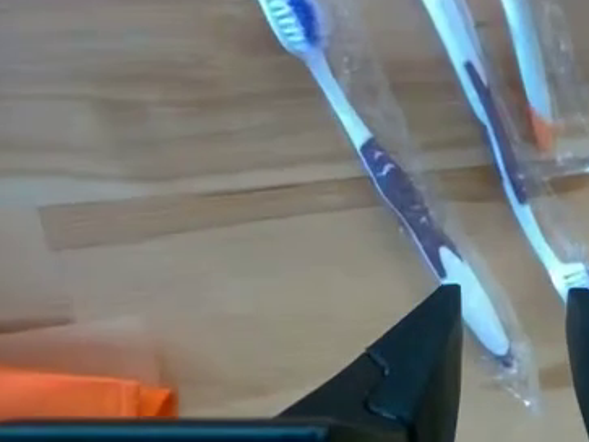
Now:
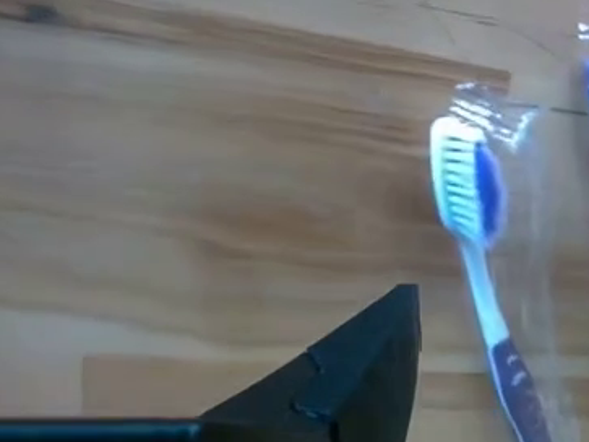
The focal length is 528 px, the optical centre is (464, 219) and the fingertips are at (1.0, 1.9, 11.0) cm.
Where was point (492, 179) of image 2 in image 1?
out of view
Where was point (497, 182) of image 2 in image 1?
out of view
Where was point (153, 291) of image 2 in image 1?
[71, 147]
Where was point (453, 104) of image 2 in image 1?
out of view
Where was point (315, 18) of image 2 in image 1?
out of view
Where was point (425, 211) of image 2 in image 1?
[274, 44]
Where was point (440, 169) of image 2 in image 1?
[264, 0]
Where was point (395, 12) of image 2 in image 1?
out of view
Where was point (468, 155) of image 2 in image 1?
out of view
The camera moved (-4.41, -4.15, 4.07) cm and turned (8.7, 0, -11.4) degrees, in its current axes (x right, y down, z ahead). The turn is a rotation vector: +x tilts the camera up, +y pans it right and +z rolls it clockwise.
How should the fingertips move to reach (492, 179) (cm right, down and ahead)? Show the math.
In image 1: out of view, so can't triangulate
Depth ≈ 13.6 cm
Right of the camera = (x − centre x) × depth / focal length = (492 − 464) × 13.6 / 528 = 0.7 cm
Down from the camera = (y − centre y) × depth / focal length = (179 − 219) × 13.6 / 528 = -1.0 cm
Offset = (right, down, depth) − fingertips = (0.7, -1.0, 13.6) − (1.0, 1.9, 11.0) = (-0.3, -2.9, 2.6) cm
Between the fingers? no
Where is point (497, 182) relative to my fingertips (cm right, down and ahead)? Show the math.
In image 1: out of view, so can't triangulate
Depth ≈ 13.7 cm
Right of the camera = (x − centre x) × depth / focal length = (497 − 464) × 13.7 / 528 = 0.9 cm
Down from the camera = (y − centre y) × depth / focal length = (182 − 219) × 13.7 / 528 = -1.0 cm
Offset = (right, down, depth) − fingertips = (0.9, -1.0, 13.7) − (1.0, 1.9, 11.0) = (-0.1, -2.9, 2.7) cm
Between the fingers? no
